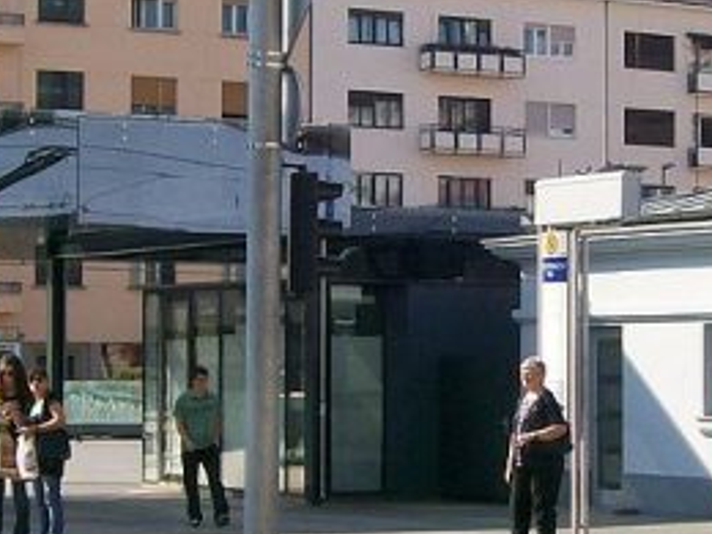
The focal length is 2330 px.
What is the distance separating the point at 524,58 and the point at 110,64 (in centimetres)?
1413

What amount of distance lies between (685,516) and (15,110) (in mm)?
8622

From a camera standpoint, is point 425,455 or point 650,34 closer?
point 425,455

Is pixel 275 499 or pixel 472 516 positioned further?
pixel 472 516

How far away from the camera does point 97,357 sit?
238 feet

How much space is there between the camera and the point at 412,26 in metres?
74.5

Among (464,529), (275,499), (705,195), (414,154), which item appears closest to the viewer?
(275,499)

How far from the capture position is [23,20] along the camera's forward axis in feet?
224

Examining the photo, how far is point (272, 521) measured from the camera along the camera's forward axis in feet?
56.4

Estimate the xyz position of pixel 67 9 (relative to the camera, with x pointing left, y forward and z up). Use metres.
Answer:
(8.56, 69.31, 7.64)

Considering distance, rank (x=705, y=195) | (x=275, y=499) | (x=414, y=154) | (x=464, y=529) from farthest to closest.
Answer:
(x=414, y=154) → (x=705, y=195) → (x=464, y=529) → (x=275, y=499)

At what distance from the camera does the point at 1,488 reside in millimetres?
20706

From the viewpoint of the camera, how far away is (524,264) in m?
28.1

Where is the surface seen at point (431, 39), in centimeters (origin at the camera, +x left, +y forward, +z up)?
(-242, 7468, 731)

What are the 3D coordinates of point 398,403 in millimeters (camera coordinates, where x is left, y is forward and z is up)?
(-520, 28403, -1669)

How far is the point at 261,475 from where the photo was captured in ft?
56.1

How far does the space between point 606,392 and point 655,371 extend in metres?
0.99

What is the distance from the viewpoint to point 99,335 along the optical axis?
72.4m

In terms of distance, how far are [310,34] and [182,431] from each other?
49840 millimetres

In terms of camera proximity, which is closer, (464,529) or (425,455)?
(464,529)

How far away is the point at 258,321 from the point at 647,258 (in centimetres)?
942

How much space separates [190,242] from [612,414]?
602 cm

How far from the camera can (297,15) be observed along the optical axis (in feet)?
56.3
